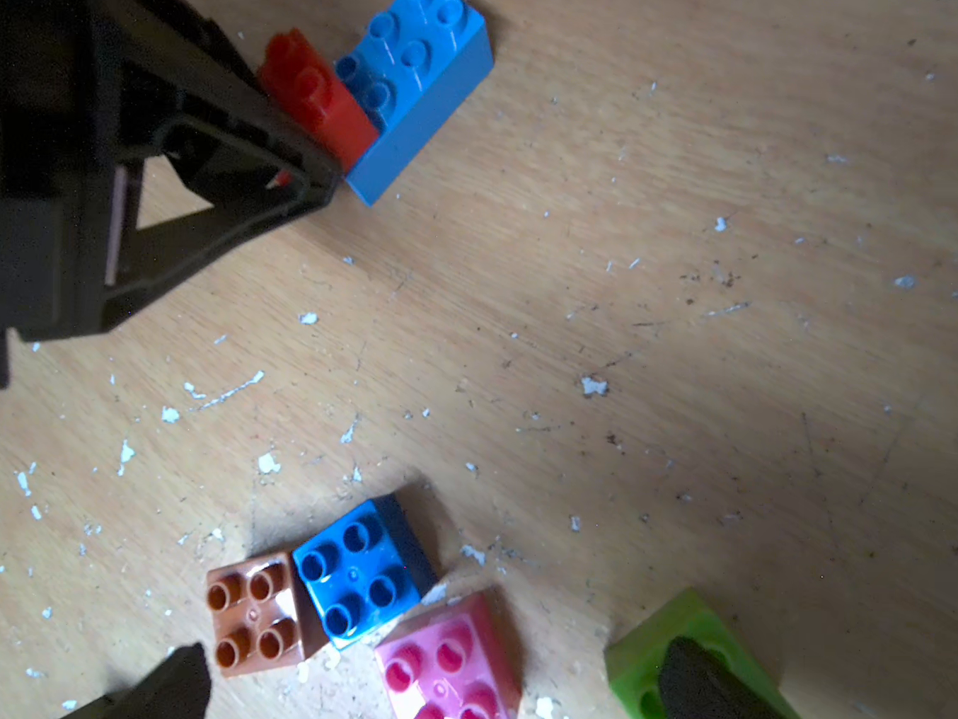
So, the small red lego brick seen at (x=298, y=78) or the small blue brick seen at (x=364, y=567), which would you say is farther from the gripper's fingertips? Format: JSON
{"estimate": "small red lego brick"}
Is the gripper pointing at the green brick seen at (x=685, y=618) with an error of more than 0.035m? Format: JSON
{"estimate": true}
